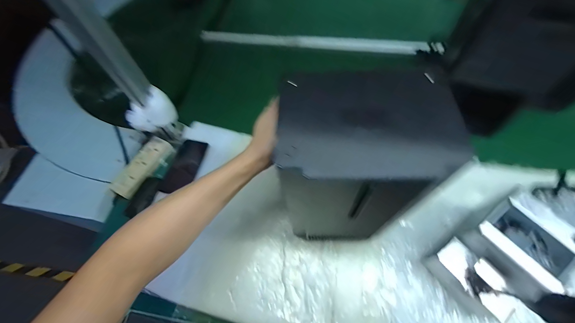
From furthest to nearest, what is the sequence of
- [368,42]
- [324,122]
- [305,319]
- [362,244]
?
[368,42]
[362,244]
[305,319]
[324,122]

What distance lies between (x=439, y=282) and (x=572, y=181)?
12.86 inches

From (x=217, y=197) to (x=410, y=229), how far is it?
1.401 feet

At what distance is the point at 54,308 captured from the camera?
275 mm

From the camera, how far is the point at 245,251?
55.6 centimetres

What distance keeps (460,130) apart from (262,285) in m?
0.455

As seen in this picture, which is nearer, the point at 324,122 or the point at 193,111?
the point at 324,122

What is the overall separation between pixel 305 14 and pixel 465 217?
1035 mm

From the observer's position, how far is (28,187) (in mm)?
646

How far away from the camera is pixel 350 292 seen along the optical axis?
0.506 meters

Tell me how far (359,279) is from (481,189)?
354mm

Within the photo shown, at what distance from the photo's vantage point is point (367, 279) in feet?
1.679

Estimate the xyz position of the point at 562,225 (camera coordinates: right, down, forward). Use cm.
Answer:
(44.5, 10.4, 40.5)

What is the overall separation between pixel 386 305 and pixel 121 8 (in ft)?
5.101

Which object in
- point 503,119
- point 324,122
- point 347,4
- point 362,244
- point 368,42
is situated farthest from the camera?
point 347,4

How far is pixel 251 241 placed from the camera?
564 mm

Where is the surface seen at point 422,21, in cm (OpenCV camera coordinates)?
(58.0, -60.2, 107.4)

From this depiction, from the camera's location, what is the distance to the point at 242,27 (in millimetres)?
1184

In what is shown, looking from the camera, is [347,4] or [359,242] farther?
[347,4]

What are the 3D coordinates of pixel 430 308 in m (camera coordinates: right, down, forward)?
(0.276, 0.284, 0.485)

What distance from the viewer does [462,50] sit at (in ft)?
1.633

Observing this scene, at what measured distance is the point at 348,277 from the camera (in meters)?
0.517

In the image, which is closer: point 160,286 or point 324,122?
point 324,122
